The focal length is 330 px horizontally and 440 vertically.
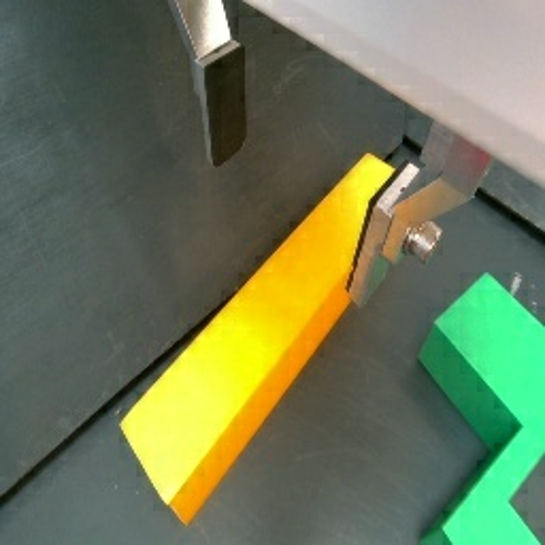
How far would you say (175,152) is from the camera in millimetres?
196

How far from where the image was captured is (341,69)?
0.249 metres

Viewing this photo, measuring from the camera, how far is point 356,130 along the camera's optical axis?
0.848ft

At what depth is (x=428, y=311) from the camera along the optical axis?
21.3cm

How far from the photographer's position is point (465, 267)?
22.8cm

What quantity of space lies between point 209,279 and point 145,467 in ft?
0.299

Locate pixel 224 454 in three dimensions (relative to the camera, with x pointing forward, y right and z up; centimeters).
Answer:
(15.8, -2.0, -6.4)

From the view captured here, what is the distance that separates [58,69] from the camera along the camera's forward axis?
16.8 cm

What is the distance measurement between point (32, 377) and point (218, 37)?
0.153 meters

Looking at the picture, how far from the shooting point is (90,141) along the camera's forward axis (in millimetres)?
176

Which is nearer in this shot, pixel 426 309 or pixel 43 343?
pixel 43 343

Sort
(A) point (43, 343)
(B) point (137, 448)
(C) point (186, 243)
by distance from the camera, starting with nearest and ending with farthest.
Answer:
(B) point (137, 448)
(A) point (43, 343)
(C) point (186, 243)

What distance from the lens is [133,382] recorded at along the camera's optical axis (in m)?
0.197

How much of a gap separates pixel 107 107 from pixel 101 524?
16.1cm

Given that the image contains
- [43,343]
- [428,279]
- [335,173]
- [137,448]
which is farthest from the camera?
[335,173]

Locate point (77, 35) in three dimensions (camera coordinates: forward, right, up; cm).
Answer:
(17.2, -9.8, 9.4)

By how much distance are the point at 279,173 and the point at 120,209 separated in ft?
0.340

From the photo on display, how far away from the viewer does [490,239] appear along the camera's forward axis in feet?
0.784

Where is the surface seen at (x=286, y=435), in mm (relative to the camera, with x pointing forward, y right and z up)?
(180, 11, -65)

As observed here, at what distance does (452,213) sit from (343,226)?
0.110 meters

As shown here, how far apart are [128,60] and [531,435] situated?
24.2cm

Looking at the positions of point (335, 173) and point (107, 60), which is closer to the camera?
point (107, 60)

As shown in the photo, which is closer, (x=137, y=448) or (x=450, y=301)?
(x=137, y=448)
